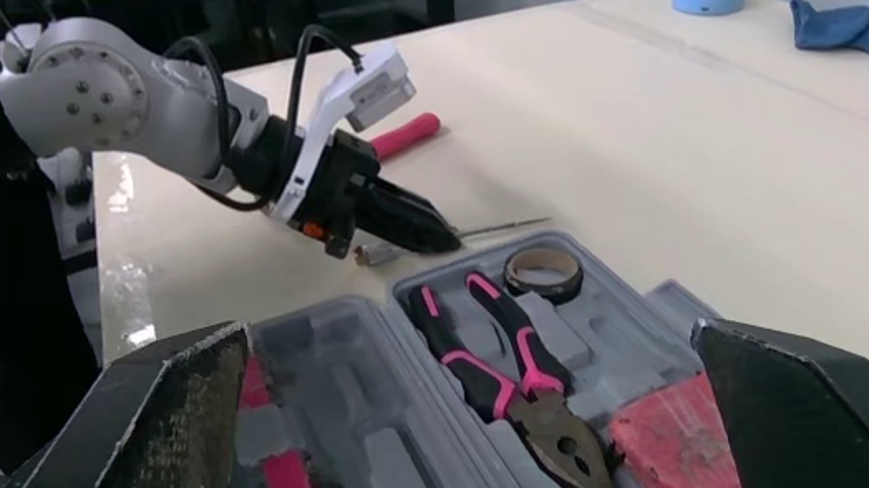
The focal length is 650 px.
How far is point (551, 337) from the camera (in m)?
0.32
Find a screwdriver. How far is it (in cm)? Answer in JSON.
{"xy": [378, 253], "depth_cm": 40.8}
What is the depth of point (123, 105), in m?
0.33
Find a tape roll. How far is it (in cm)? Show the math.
Location: (529, 268)
Endpoints: (507, 264), (581, 282)
Apparent size = sqrt((581 - 507)^2 + (282 - 264)^2) = 76 px
Real size: about 4.2 cm
Distance from the camera = focal length * real size / apparent size = 650 * 4.2 / 76 = 35.9 cm
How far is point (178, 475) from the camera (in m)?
0.07
